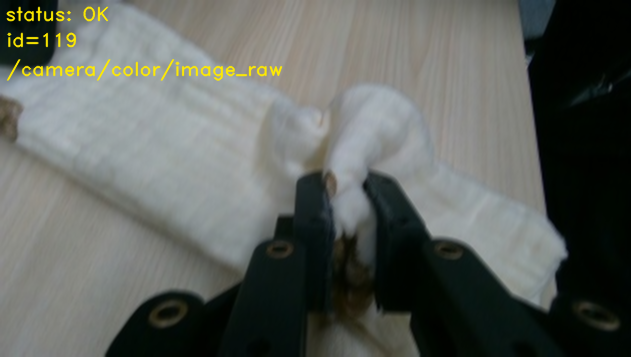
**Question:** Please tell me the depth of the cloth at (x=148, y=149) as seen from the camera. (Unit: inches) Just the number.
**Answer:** 4

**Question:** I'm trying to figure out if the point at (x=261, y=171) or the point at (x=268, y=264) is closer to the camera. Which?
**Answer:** point at (x=268, y=264)

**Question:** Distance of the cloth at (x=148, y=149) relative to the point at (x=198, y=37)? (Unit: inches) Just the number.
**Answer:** 3

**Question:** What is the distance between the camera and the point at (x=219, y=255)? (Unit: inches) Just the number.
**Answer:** 4

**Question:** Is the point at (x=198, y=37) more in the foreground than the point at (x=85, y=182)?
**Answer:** nope

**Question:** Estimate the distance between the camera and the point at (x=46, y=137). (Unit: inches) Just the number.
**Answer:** 4

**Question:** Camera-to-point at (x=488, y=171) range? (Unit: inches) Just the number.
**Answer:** 6

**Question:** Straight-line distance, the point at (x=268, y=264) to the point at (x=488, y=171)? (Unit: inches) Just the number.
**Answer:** 5

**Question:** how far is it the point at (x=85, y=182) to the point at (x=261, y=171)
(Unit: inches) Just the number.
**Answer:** 2

